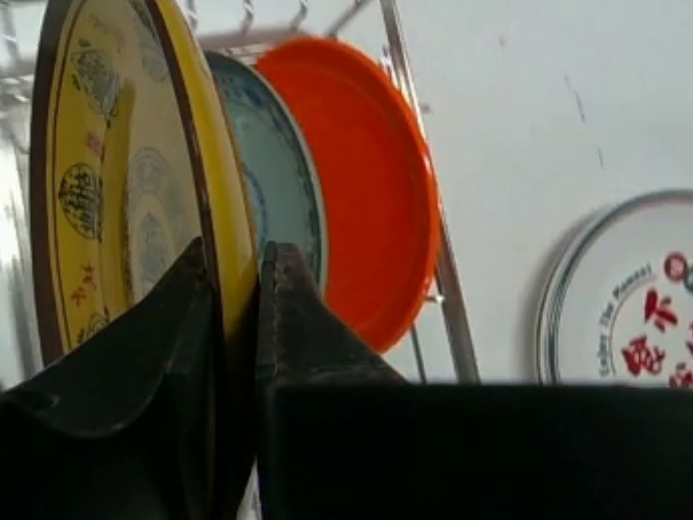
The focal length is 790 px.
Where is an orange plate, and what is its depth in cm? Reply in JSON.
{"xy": [358, 123], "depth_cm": 34.0}
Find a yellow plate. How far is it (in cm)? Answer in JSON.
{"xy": [135, 167], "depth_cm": 21.1}
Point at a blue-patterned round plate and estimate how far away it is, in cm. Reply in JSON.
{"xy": [282, 183], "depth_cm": 30.3}
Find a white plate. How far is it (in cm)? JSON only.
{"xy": [675, 292], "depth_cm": 50.0}
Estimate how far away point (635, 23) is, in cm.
54.4
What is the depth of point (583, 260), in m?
0.47
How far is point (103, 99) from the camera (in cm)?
21.3
